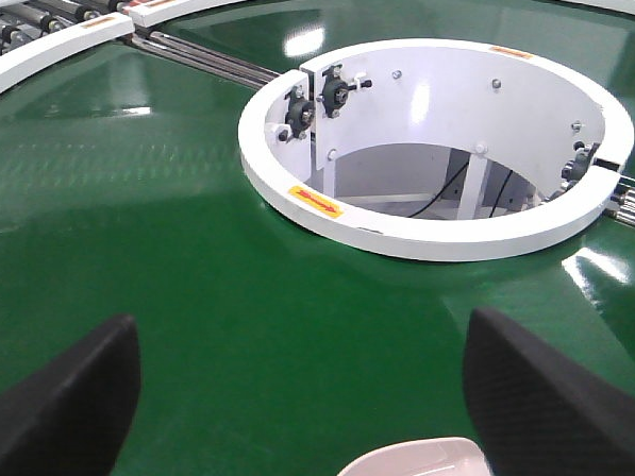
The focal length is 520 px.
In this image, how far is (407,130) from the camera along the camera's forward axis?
3.760ft

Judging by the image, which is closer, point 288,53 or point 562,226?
point 562,226

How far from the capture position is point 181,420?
48.3cm

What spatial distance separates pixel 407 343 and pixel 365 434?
10.9 cm

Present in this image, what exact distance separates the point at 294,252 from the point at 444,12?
38.12 inches

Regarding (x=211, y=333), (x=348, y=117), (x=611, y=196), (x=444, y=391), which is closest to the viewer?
(x=444, y=391)

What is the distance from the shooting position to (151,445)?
46.6cm

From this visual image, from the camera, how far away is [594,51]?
1.120 m

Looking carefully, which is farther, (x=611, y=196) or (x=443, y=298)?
(x=611, y=196)

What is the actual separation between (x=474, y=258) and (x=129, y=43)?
957 millimetres

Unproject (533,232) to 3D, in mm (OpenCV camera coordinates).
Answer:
(250, -7, 618)

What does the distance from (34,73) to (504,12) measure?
1.108m

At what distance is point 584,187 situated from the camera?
0.678m

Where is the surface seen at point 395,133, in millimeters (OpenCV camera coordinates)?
(170, -231, 1148)

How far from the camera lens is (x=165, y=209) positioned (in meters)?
0.712

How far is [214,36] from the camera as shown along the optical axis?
121.7cm

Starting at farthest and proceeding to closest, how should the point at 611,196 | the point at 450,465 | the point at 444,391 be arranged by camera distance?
the point at 611,196, the point at 444,391, the point at 450,465

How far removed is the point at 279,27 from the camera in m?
1.269

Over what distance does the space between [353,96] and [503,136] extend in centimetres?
31.7

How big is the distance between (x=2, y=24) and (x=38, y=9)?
0.137m

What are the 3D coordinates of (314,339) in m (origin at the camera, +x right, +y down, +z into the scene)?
(-0.003, 0.105, 0.549)

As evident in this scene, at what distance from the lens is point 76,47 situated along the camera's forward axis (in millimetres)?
1116

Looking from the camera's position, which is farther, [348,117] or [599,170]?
[348,117]
